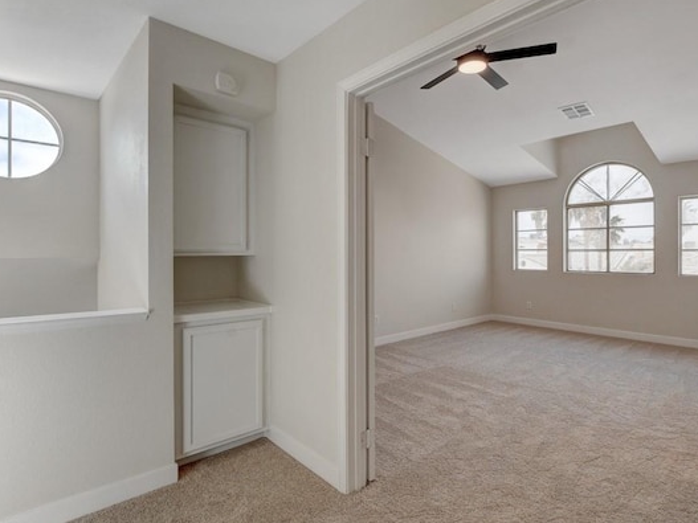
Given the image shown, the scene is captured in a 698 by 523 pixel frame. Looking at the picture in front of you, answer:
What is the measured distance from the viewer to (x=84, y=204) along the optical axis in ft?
11.5

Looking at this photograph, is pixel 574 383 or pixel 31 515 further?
pixel 574 383

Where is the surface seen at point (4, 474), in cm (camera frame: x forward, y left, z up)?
(182, 150, -94)

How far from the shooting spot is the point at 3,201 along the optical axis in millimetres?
3224

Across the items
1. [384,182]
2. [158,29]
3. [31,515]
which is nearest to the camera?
[31,515]

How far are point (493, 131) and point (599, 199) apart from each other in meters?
2.29

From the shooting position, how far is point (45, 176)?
3382mm

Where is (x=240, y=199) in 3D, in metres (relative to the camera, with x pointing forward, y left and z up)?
(2.83, 0.76, 0.44)

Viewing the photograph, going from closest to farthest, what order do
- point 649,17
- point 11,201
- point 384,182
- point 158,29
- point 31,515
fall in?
point 31,515 → point 158,29 → point 649,17 → point 11,201 → point 384,182

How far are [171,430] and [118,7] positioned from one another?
2285 mm

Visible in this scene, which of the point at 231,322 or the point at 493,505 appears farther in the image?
the point at 231,322

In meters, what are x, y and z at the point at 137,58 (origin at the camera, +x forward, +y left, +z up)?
(2.41, 1.24, 1.19)

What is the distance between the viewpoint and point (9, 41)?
2.54 metres

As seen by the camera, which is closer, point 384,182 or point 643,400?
point 643,400

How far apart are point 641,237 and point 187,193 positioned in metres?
6.11

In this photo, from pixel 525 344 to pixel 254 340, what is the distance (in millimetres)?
4040

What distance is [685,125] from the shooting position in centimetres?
404

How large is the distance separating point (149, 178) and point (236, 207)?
2.22 ft

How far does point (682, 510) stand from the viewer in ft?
5.84

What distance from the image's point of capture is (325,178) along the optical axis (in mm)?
2192

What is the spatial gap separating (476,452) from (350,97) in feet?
7.37

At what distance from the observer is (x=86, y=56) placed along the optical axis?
8.88ft

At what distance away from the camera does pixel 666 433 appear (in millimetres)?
2566
